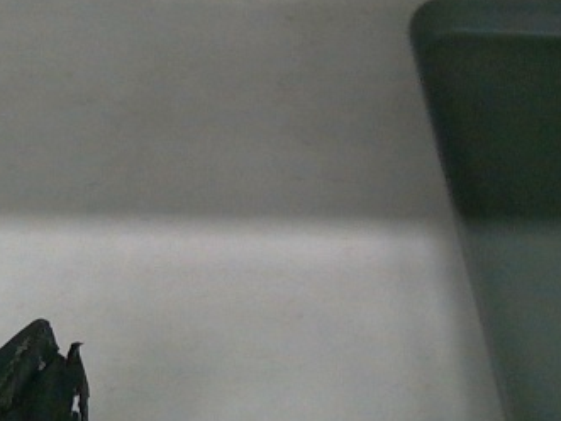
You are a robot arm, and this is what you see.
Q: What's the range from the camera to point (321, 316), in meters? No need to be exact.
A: about 0.22 meters
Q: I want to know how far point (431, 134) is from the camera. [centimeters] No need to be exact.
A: about 28 centimeters
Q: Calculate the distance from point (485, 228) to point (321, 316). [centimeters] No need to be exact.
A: about 7 centimeters
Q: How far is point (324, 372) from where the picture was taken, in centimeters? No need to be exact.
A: about 21 centimeters
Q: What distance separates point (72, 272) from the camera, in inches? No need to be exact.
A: about 9 inches
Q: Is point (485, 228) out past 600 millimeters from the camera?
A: no
